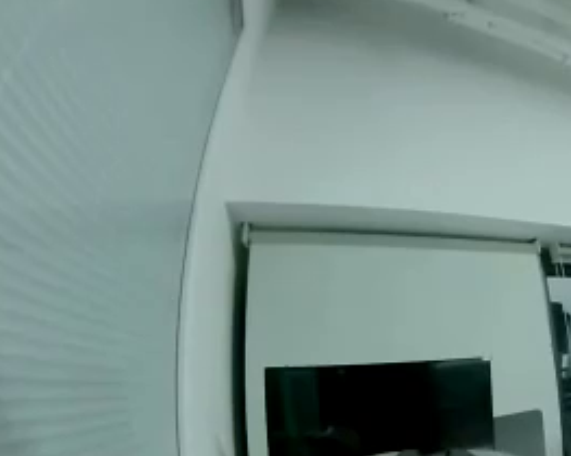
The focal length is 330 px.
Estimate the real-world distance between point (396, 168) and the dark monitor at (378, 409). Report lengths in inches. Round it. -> ~36 in
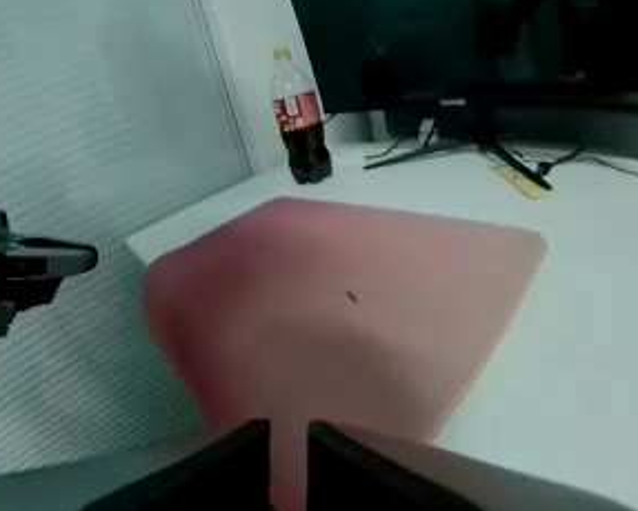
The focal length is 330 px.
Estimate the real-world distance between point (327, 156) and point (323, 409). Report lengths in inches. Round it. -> ~20 in
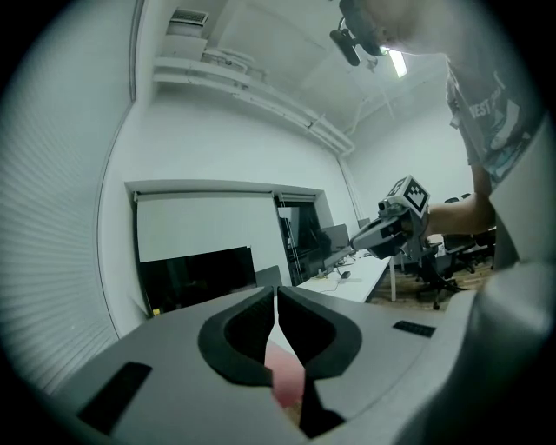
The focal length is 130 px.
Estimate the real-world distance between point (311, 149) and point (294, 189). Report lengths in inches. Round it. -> ~42 in
